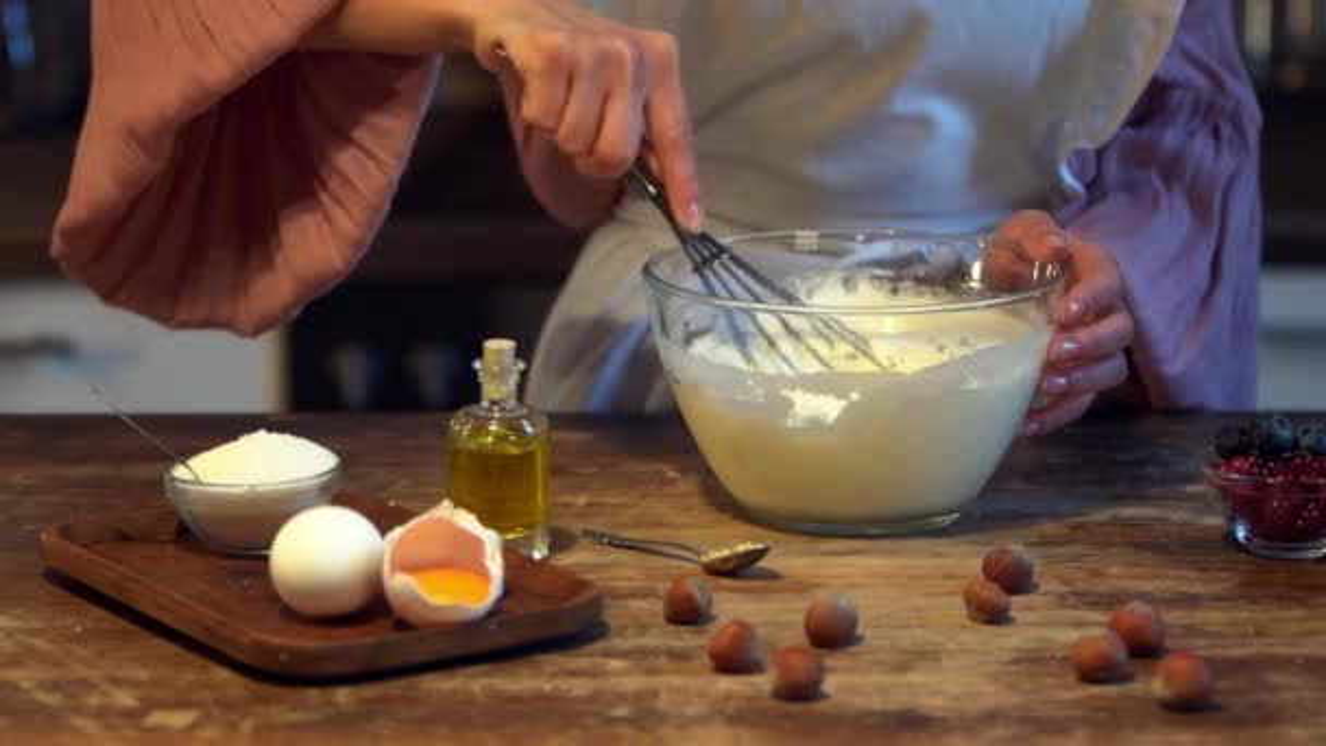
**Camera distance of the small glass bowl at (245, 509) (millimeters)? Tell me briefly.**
Along the camera's viewing axis, the small glass bowl at (245, 509) is 1465 mm out.

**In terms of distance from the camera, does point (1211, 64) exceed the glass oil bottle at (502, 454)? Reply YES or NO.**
YES

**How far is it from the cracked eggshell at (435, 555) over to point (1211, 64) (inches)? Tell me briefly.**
From the cracked eggshell at (435, 555) to point (1211, 64) it is 26.8 in.

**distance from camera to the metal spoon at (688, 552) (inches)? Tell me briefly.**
The metal spoon at (688, 552) lies at roughly 60.0 in from the camera.

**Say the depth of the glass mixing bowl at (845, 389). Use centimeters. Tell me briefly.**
The estimated depth of the glass mixing bowl at (845, 389) from the camera is 152.6 cm.

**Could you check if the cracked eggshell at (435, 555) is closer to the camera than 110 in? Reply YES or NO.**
YES

